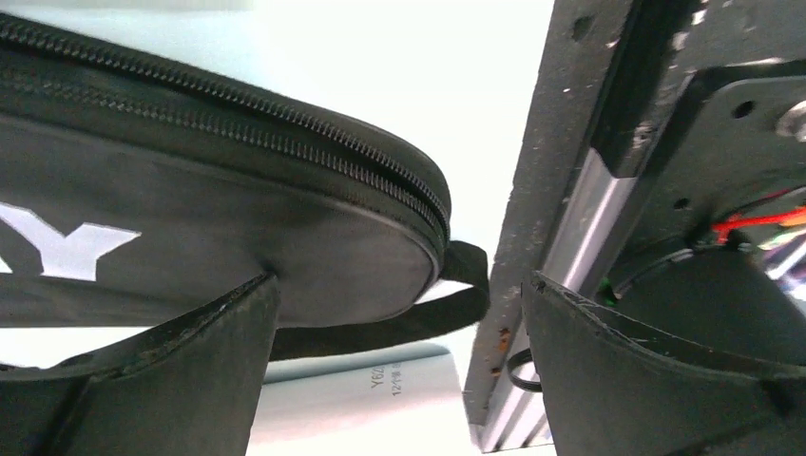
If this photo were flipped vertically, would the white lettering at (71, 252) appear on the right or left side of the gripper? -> Left
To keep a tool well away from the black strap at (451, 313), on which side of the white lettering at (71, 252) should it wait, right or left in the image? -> Left
